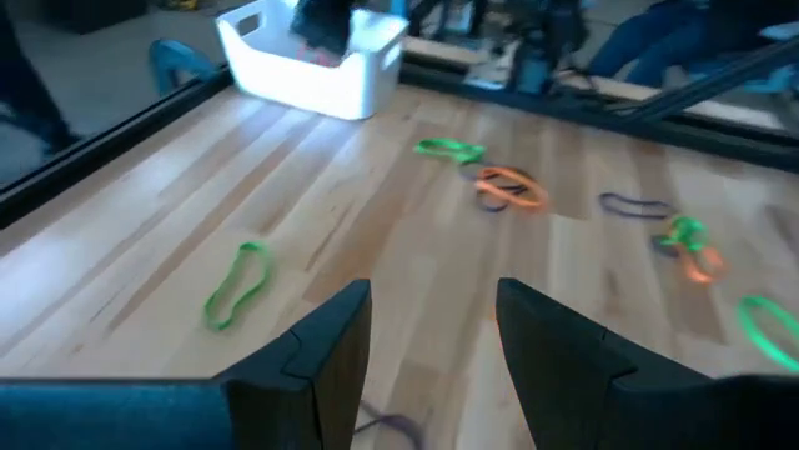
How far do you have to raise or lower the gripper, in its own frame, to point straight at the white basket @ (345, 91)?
The gripper should go 1.8 in up.
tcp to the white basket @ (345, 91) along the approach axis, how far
14.7 in more.
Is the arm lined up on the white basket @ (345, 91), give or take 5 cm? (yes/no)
No
